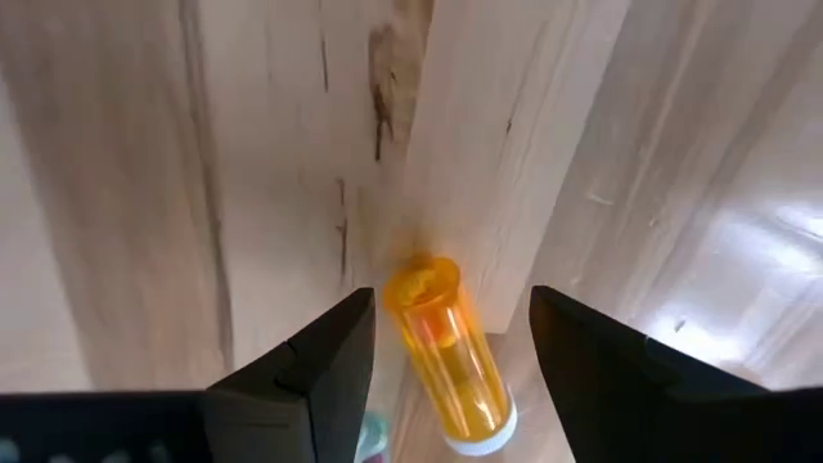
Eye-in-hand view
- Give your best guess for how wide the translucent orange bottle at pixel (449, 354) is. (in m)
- 0.023 m
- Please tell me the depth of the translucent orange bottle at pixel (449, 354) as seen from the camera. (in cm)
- 12.1 cm
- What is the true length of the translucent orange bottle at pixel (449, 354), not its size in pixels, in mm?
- 61 mm
